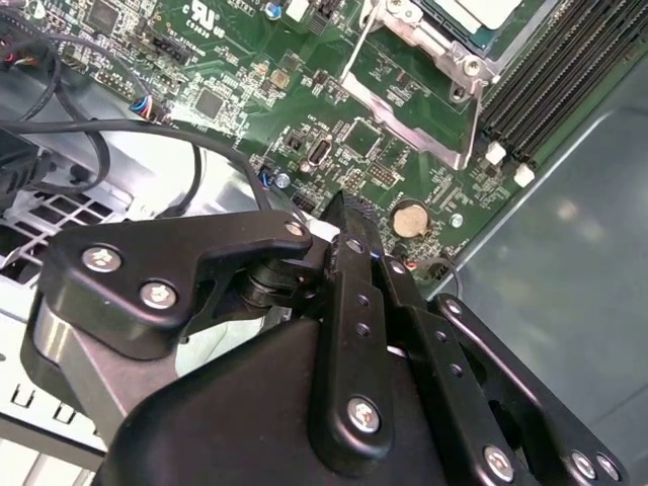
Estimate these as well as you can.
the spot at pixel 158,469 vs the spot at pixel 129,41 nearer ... The spot at pixel 158,469.
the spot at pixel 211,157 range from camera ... 22.7 cm.
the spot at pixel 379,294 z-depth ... 10.4 cm.
